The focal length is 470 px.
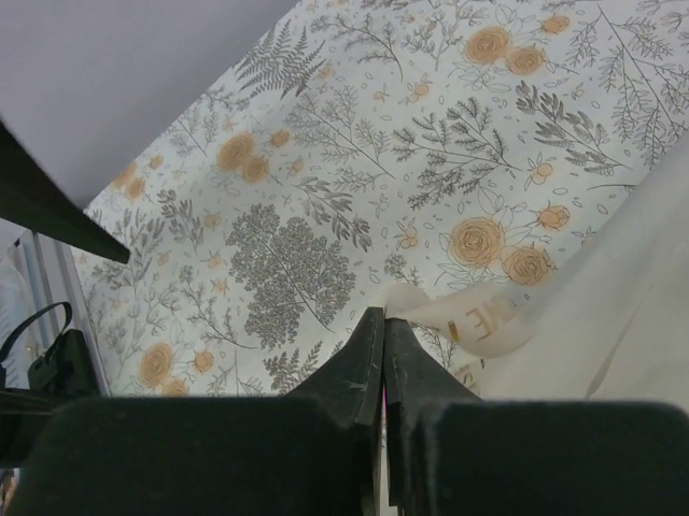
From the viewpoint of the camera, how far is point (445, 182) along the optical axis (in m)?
0.358

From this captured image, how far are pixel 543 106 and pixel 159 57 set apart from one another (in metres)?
0.443

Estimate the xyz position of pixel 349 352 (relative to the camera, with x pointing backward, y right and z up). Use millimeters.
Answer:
(-104, 1, -21)

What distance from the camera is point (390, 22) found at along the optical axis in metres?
0.455

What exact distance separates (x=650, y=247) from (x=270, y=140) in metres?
0.370

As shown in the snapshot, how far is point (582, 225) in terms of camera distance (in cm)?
29.6

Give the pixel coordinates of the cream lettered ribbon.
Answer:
(470, 317)

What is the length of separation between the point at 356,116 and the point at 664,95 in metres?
0.245

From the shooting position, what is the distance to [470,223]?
33.5 cm

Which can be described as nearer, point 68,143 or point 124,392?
point 124,392

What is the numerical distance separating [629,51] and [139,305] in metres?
0.480

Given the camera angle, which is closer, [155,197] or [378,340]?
[378,340]

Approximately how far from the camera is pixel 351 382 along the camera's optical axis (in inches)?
3.41

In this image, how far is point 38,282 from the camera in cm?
57.1

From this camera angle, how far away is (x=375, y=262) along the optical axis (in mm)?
362

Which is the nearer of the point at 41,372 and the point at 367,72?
the point at 367,72

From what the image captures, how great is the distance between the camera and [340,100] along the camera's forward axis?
1.466 ft

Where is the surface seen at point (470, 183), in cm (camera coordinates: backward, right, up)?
(-34.7, 9.7, 5.7)
